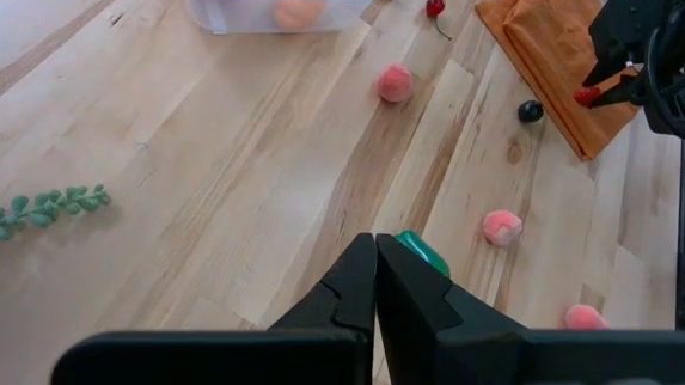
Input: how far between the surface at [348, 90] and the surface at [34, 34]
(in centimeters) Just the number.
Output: 23.9
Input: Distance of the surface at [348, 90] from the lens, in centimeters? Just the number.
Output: 35.4
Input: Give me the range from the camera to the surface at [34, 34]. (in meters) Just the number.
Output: 0.271
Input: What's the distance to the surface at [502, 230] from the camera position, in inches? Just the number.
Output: 13.4
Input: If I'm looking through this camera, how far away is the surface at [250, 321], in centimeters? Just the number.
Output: 26.9
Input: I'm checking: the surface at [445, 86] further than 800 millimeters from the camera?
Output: no
